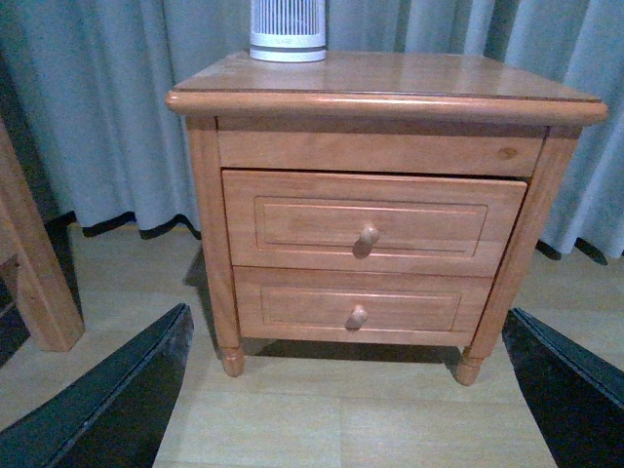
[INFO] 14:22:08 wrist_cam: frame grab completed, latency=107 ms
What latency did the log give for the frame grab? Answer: The log gave a latency of 107 ms.
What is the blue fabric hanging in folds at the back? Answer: It's a curtain.
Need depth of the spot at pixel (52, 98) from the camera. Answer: Somewhere near 791 millimetres.
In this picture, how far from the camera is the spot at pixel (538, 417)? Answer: 86 millimetres or so.
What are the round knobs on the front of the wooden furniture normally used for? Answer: They are normally gripped to pull the drawers open and push them closed.
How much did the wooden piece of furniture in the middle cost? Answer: I can't tell its price from a photo.
